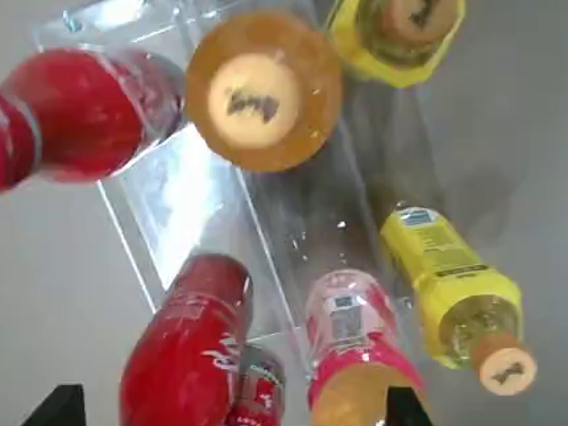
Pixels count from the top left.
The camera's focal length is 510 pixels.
The side-to-side move that centers the gripper on the cola at column 177, row 385 is 1.1 inches left.
Counting only the direction the gripper points, the cola at column 177, row 385 is ahead of the jaw tips by 2.0 inches.
